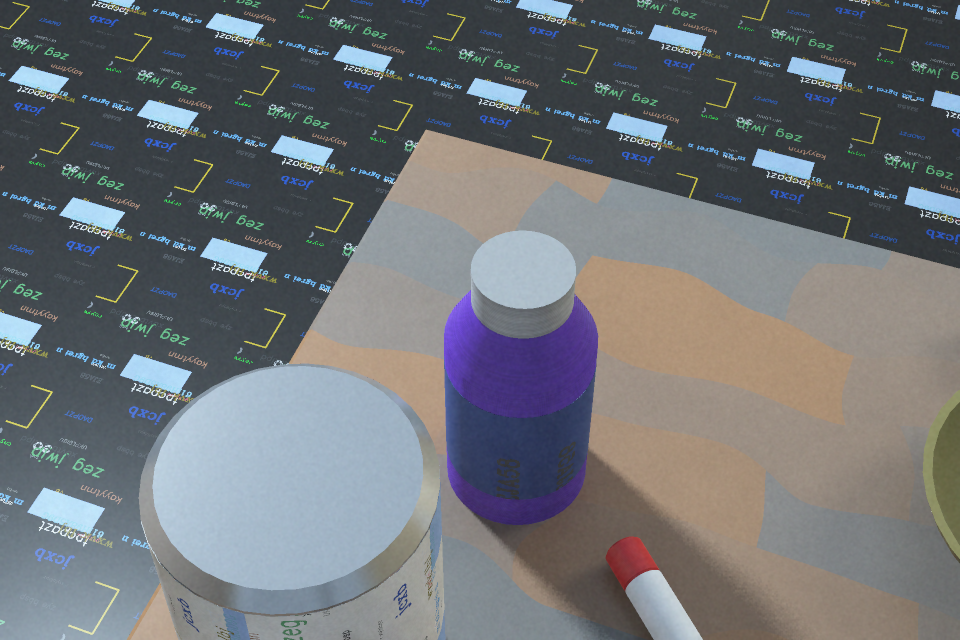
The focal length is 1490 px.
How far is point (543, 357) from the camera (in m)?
0.43
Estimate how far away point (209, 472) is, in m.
0.36
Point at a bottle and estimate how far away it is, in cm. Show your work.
Pixel: (519, 381)
Opposite edges: (445, 378), (594, 378)
Span in pixels = 594 - 445 = 149 px
Real span: about 4.4 cm
Distance = focal length * real span / span in pixels = 1490 * 4.4 / 149 = 44.0 cm
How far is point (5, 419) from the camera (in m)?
1.39
